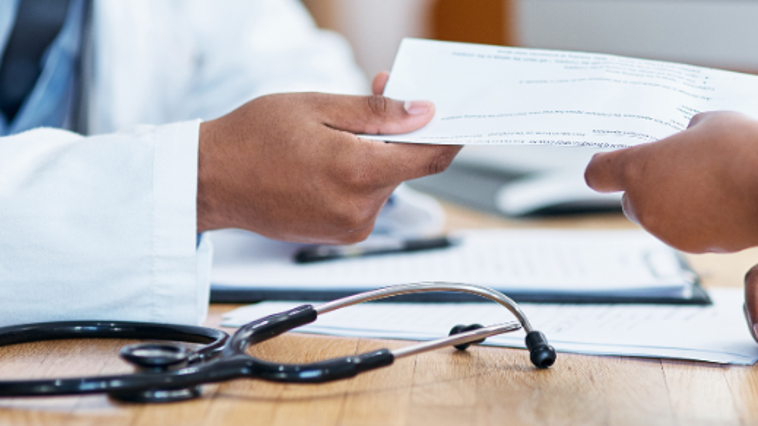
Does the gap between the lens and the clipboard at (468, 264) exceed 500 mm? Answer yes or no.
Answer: Yes
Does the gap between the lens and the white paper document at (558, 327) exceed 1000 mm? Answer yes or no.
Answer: No
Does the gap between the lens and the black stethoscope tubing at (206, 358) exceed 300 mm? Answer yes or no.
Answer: Yes
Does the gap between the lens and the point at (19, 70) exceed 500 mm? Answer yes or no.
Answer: Yes
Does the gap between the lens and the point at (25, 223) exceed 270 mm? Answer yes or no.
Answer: Yes
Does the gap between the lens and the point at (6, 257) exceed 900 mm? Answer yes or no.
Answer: No
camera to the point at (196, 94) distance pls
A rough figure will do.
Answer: 1046 mm
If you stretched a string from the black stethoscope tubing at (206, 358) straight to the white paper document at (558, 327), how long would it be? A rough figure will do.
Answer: 196 mm
